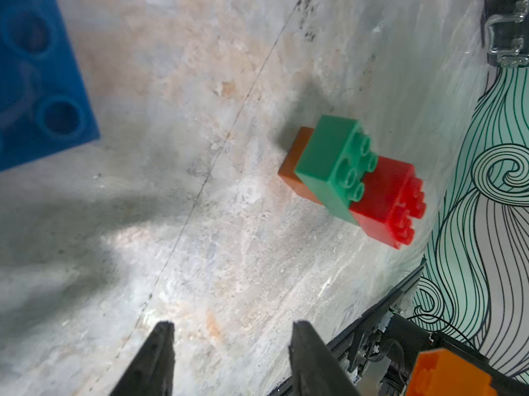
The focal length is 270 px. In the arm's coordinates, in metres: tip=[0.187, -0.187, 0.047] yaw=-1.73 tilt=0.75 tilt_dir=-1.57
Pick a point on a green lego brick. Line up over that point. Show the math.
Green lego brick: pixel (336, 159)
Spot straight below the gripper: (171, 270)
Error right in the image ≈ 0.068 m
Error up in the image ≈ 0.042 m
Image right, in the arm's axes = (cos(yaw), sin(yaw)) = (cos(-1.73), sin(-1.73)) = (-0.159, -0.987)
Image up, in the arm's axes = (-sin(yaw), cos(yaw)) = (0.987, -0.159)
Move = error right · image right + error up · image up = 0.068 · (-0.159, -0.987) + 0.042 · (0.987, -0.159) = (0.031, -0.074) m
Target = tip + move = (0.187, -0.187) + (0.031, -0.074) = (0.218, -0.261) m
Distance to move = √(0.031² + (-0.074)²) = 0.080 m
Lined up before the move (within 0.02 m)? 0.080 ≥ 0.02, so no
